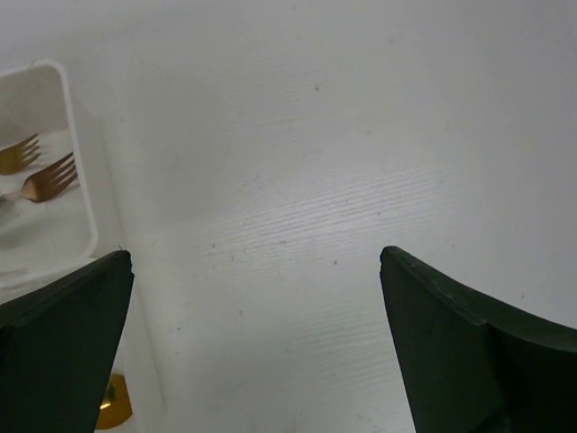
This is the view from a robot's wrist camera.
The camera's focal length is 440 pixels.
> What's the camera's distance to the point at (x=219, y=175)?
14.7 inches.
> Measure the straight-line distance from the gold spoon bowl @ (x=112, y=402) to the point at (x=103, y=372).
9.8 inches.
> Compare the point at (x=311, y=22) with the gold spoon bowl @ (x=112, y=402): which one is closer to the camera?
The gold spoon bowl @ (x=112, y=402).
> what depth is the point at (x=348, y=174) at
14.8 inches.
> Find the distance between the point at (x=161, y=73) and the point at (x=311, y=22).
5.7 inches.
